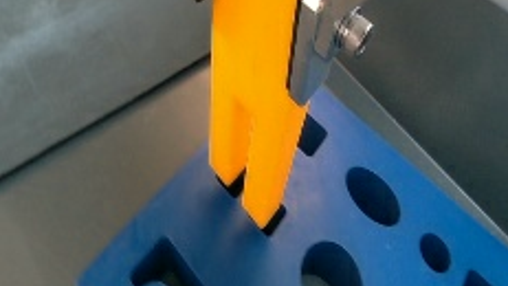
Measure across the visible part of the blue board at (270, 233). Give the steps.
Physical size: about 27.1 cm
Endpoints: (122, 233), (487, 233)
Size in pixels = 487 - 122 = 365 px
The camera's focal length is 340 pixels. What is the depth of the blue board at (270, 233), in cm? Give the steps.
Depth = focal length * physical size / size in pixels = 340 * 27.1 / 365 = 25.2 cm
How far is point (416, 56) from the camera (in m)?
0.346
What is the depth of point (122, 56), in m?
0.347
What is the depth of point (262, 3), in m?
0.139
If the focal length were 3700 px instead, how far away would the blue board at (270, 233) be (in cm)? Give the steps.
Depth = focal length * physical size / size in pixels = 3700 * 27.1 / 365 = 274.7 cm
